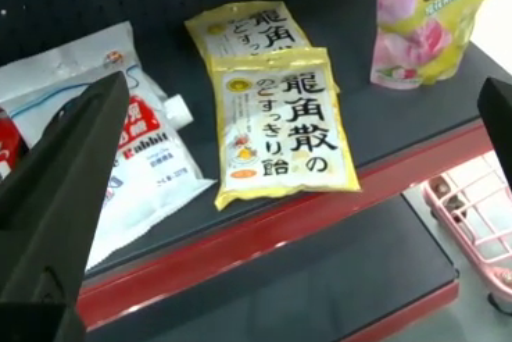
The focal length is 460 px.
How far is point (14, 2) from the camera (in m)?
0.484
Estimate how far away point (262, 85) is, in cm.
49.2
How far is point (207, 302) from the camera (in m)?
0.748
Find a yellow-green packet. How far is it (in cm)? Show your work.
Position in the image: (283, 150)
Edges: (218, 133), (338, 117)
Size in pixels = √((338 − 218)² + (133 − 117)²) = 121 px
Actual size ≈ 12.0 cm
Depth = focal length × actual size ÷ size in pixels = 460 × 12.0 ÷ 121 = 45.6 cm
